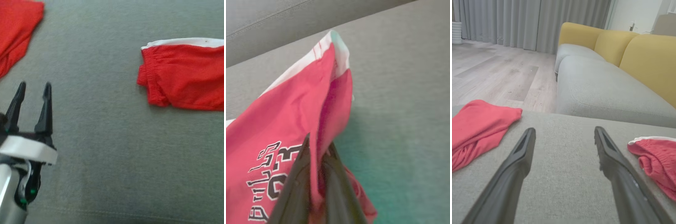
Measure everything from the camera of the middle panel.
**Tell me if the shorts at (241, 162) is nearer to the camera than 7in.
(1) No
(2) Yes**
(2)

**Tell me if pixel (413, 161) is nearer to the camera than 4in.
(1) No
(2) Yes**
(1)

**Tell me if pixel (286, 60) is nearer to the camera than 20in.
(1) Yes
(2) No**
(1)

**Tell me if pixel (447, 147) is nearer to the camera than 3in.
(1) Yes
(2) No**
(2)

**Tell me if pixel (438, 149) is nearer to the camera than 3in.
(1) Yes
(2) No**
(2)

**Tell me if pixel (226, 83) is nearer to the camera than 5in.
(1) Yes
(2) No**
(2)

